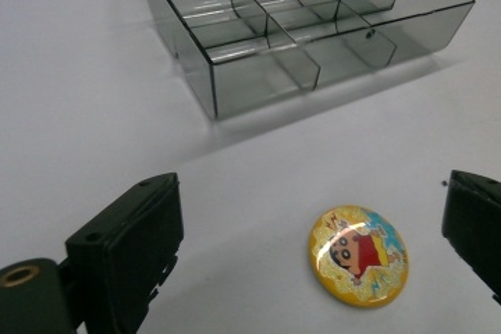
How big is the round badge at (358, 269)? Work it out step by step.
Actual size ≈ 4.4 cm
Edges: (358, 206), (358, 305)
Size in pixels = 305 - 206 = 99 px
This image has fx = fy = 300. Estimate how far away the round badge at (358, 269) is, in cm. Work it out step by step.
Distance from the camera = focal length × actual size / size in pixels = 300 × 4.4 / 99 = 13.3 cm
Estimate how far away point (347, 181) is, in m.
0.157
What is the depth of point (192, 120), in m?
0.170
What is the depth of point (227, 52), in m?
0.193
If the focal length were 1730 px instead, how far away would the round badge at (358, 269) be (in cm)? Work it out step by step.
Distance from the camera = focal length × actual size / size in pixels = 1730 × 4.4 / 99 = 76.9 cm
